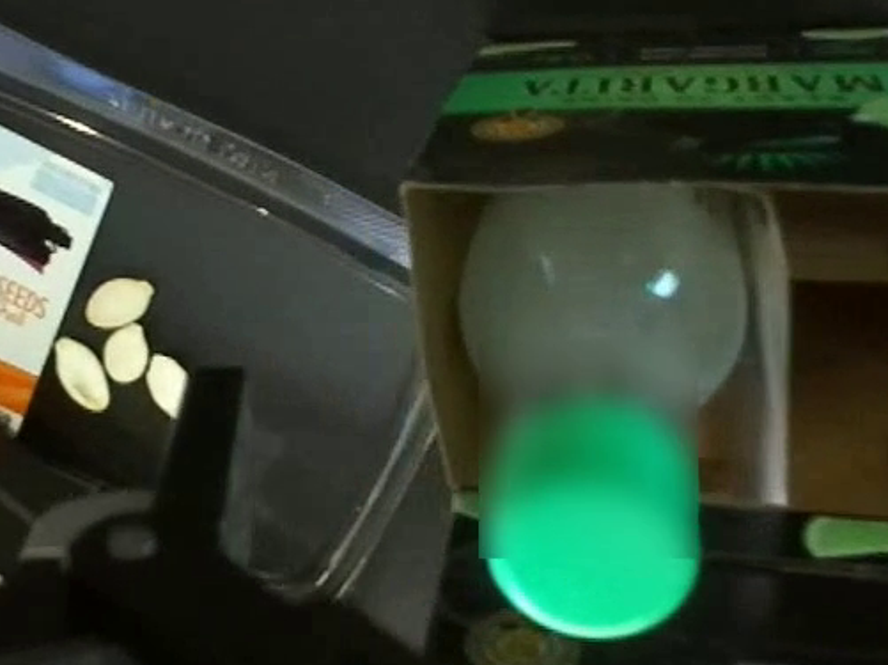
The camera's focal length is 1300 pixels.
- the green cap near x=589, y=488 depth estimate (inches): 6.4
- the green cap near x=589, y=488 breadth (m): 0.027
